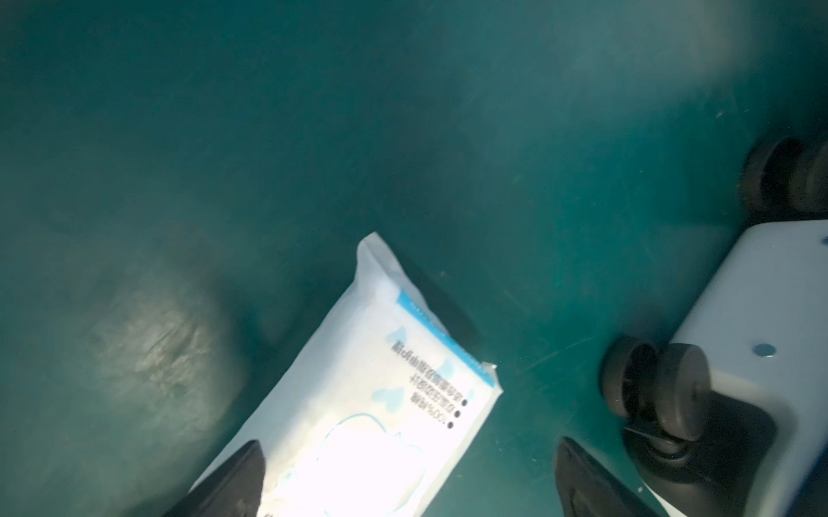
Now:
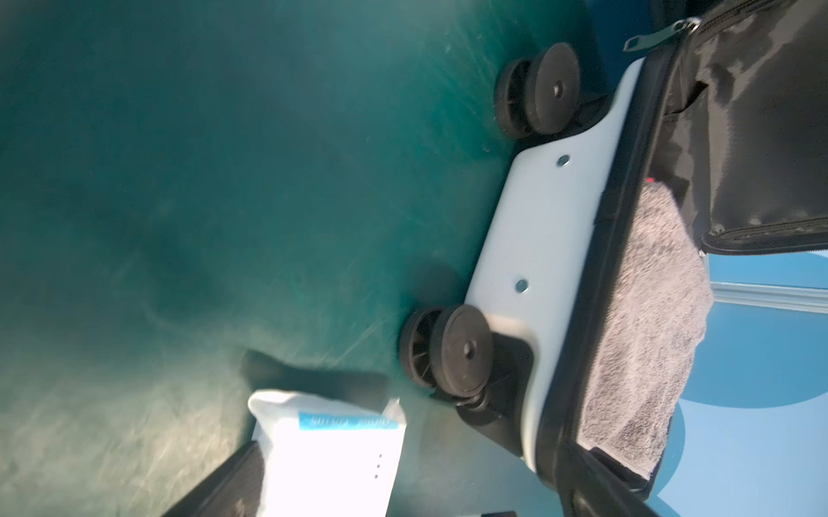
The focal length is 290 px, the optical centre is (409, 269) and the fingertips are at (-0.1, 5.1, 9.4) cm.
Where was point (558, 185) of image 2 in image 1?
[817, 262]
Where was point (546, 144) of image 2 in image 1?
[803, 221]
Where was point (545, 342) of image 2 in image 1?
[804, 418]
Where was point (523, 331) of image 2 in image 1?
[766, 398]
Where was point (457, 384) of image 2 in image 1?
[682, 420]
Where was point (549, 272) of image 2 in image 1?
[806, 347]
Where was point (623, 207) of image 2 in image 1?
out of view
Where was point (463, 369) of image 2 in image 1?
[688, 407]
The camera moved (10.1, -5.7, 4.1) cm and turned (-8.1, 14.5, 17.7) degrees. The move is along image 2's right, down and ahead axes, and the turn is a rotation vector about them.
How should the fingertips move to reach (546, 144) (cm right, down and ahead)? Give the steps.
In image 1: (803, 221)
Lens distortion: small
With the camera's turn undone = (803, 221) rotated by (8.1, -14.5, -17.7) degrees = (629, 108)
Shift in x = 629 - 546 = 83 px
Pixels from centre = 629 - 409 = 220 px
Depth = (focal length * move right - pixels from centre * move ahead) / shift = (290 * 10.1 - 220 * 4.1) / 83 = (2929 - 902) / 83 = 2027 / 83 = 24.4 cm
Right of the camera: about 11.5 cm
Down from the camera: about -9.9 cm
From the fingertips = (right, down, depth) - fingertips = (11.5, -9.9, 24.4) - (-0.1, 5.1, 9.4) = (11.6, -15.0, 15.0) cm
Is that point where the fingertips would close? no
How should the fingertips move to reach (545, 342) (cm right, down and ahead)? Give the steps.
In image 1: (804, 418)
Lens distortion: small
With the camera's turn undone = (804, 418) rotated by (8.1, -14.5, -17.7) degrees = (652, 259)
Shift in x = 652 - 545 = 107 px
Pixels from centre = 652 - 409 = 243 px
Depth = (focal length * move right - pixels from centre * move ahead) / shift = (290 * 10.1 - 243 * 4.1) / 107 = (2929 - 996.3) / 107 = 1932.7 / 107 = 18.1 cm
Right of the camera: about 8.4 cm
Down from the camera: about 4.2 cm
From the fingertips = (right, down, depth) - fingertips = (8.4, 4.2, 18.1) - (-0.1, 5.1, 9.4) = (8.5, -0.9, 8.7) cm
Is that point where the fingertips would close? no
